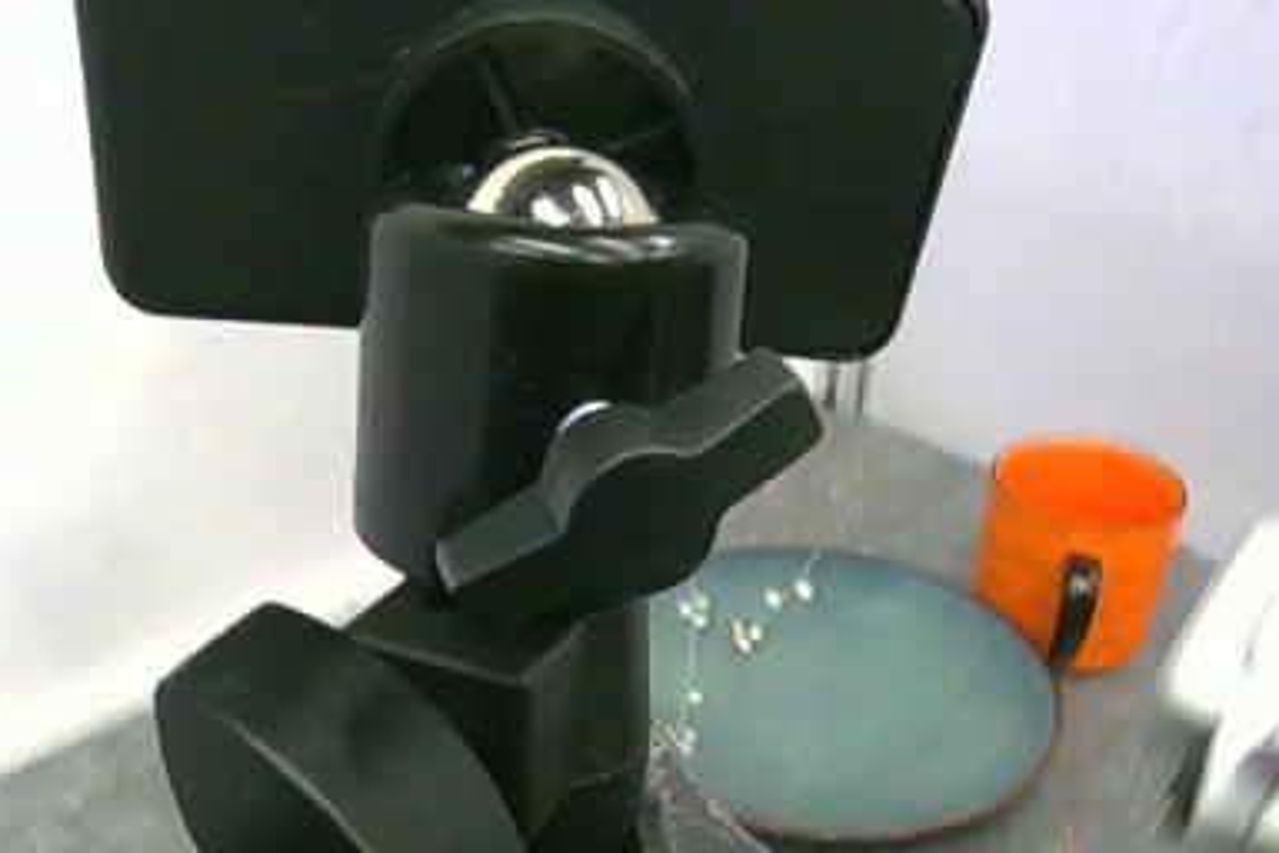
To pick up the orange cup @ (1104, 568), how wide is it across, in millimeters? 81 mm
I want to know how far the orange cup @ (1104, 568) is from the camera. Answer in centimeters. Roughly 57.8 cm from the viewpoint.
